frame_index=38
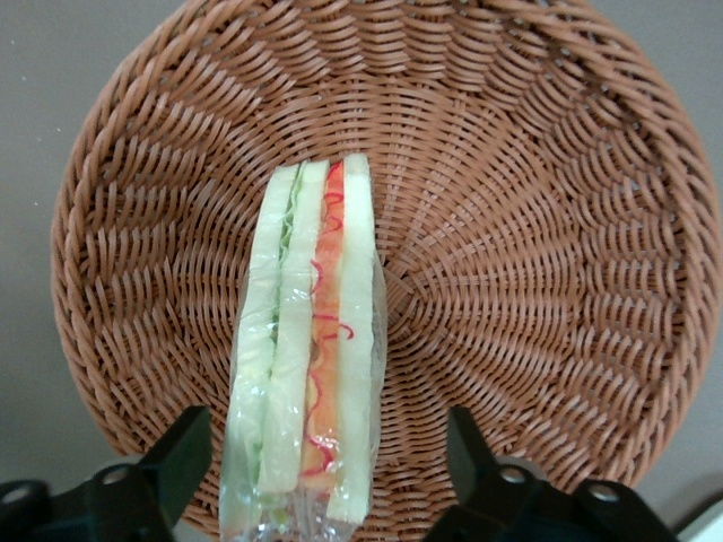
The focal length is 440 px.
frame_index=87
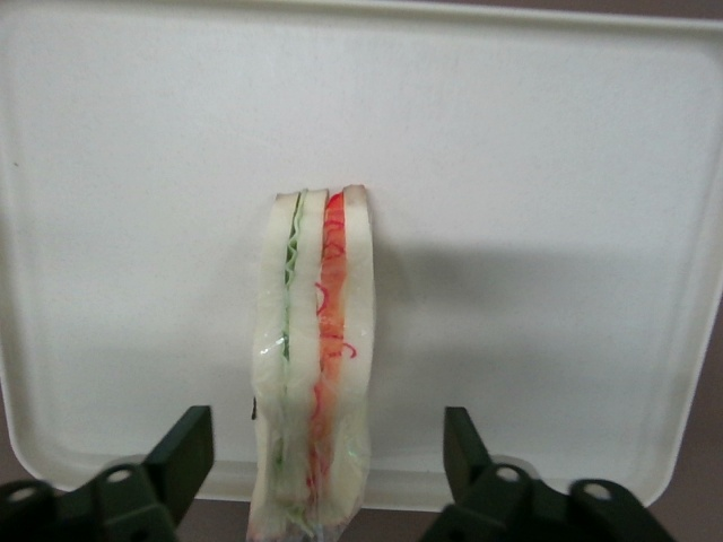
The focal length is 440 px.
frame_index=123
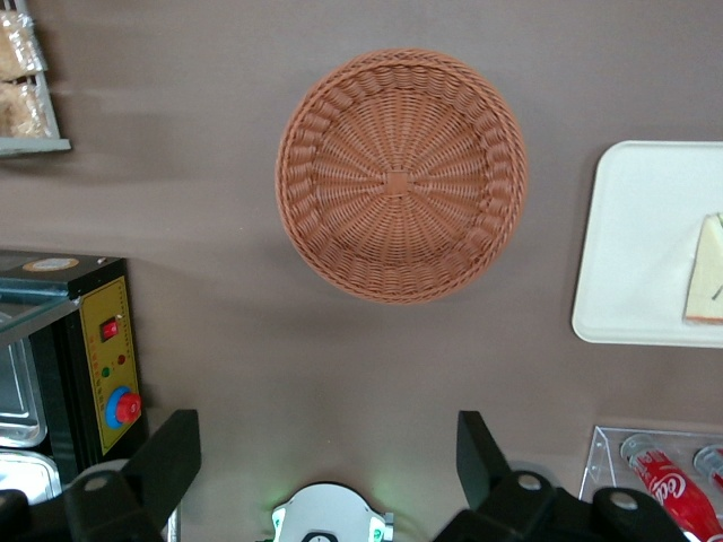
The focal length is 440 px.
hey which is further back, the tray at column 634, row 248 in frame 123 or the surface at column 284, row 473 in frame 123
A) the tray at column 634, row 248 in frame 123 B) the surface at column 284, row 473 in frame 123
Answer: B
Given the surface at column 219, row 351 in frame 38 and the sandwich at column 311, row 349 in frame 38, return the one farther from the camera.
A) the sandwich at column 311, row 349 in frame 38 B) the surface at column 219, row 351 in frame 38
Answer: B
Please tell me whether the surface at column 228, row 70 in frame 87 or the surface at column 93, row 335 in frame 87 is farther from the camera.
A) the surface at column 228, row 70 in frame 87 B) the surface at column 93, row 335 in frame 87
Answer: B
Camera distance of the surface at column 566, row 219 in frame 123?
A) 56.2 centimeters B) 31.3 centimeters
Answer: A
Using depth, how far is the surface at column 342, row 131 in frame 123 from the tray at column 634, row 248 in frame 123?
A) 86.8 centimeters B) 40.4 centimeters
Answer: B
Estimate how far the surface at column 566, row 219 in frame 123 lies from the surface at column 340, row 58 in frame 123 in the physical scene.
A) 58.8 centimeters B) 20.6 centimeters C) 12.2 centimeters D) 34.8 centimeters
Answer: D
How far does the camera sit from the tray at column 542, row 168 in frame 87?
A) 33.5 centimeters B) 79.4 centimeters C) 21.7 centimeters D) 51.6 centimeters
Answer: C
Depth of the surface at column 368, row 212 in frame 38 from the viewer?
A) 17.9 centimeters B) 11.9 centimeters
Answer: A
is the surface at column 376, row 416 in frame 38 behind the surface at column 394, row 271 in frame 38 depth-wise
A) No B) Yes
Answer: A
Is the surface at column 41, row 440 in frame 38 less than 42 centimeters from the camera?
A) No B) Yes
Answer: B
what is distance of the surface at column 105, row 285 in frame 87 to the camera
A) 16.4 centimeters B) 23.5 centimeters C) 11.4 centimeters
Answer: B
